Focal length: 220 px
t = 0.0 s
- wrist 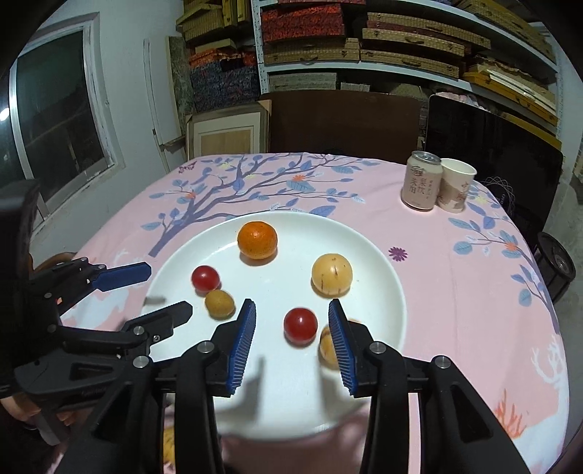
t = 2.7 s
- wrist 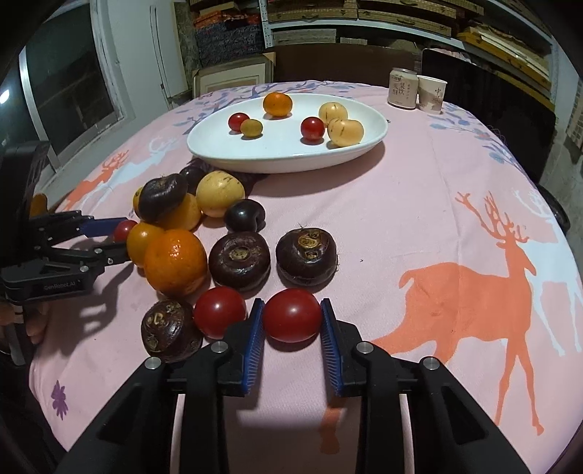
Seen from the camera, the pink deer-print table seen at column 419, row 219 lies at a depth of 16.6 cm.
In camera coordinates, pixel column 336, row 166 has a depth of 22.5 cm.
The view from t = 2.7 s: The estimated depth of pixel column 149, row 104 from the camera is 103.4 cm.
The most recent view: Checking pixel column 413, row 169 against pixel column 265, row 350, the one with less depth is pixel column 265, row 350.
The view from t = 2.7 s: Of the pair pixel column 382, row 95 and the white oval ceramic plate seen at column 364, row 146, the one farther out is pixel column 382, row 95.
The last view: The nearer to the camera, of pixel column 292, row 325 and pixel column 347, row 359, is pixel column 347, row 359.
